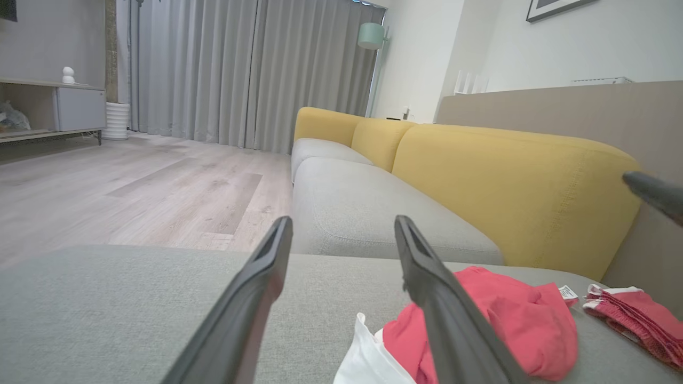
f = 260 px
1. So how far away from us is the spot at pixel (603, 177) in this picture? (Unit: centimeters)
63.5 cm.
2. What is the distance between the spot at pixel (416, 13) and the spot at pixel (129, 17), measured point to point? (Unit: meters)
3.083 m.
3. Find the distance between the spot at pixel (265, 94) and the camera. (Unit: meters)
3.268 m.
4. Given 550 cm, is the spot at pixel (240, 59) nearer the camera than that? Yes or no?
Yes.
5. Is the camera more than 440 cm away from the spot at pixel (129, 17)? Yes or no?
No.
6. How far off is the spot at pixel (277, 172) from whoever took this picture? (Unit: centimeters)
248.6 cm.
